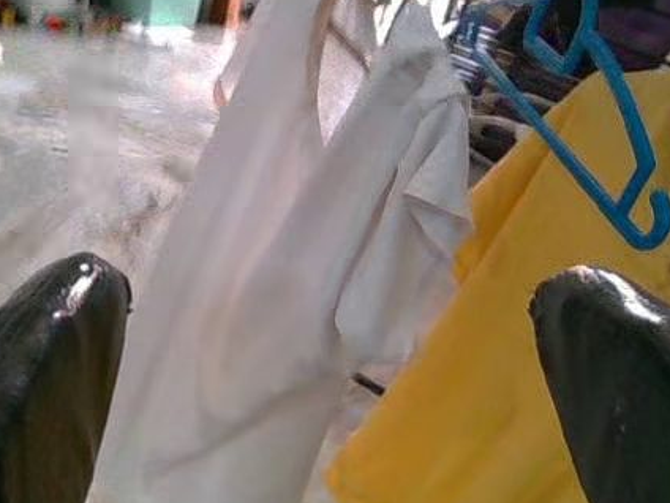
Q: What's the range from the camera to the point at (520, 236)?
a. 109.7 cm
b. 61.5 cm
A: b.
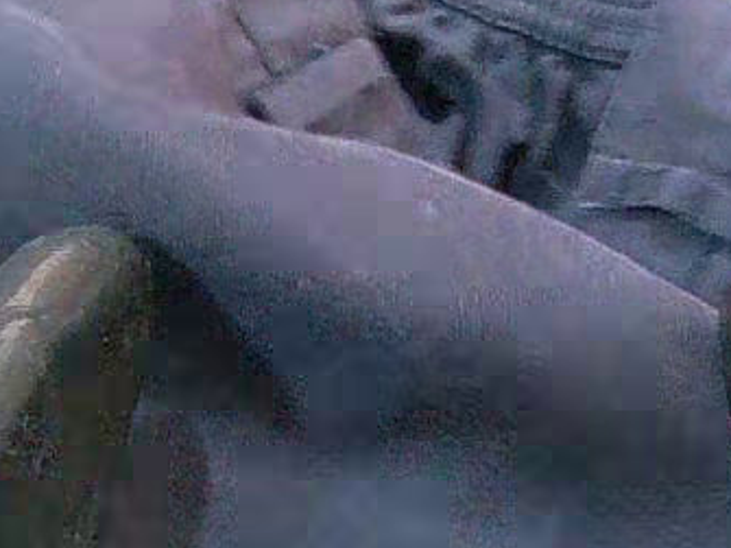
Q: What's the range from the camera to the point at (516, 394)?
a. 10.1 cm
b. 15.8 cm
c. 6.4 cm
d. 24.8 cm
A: a.
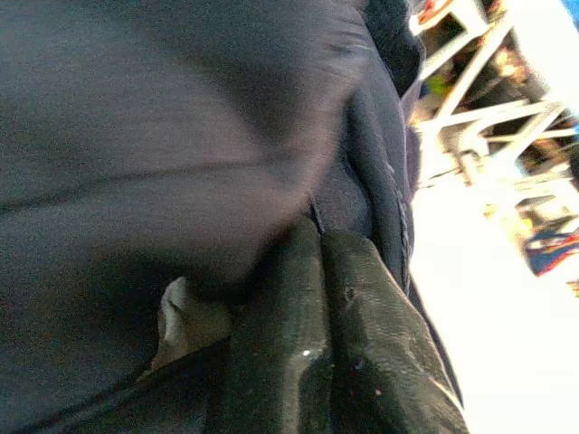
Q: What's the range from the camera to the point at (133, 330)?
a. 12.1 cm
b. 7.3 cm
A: b.
